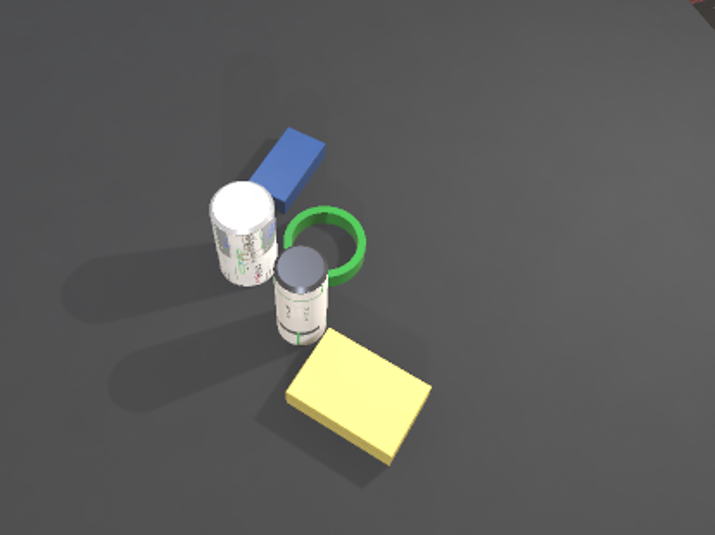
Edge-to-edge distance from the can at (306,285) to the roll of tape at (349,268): 2 centimetres
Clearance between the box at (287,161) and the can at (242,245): 4 centimetres
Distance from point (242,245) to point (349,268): 13 centimetres
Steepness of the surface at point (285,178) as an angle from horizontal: 1 deg
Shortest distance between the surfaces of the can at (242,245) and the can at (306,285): 4 centimetres
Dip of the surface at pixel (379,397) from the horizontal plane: 0 deg
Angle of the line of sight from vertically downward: 28 deg
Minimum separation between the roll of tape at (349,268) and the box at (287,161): 2 centimetres
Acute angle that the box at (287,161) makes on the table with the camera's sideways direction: 62 deg
